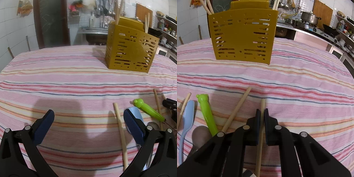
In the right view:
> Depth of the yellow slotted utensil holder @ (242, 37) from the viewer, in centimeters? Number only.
15.1
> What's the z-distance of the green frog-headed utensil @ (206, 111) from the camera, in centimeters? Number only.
9.8
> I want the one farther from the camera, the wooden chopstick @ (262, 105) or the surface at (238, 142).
wooden chopstick @ (262, 105)
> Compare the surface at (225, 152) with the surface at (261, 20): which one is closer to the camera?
surface at (225, 152)
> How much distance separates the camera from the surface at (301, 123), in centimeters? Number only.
11.8
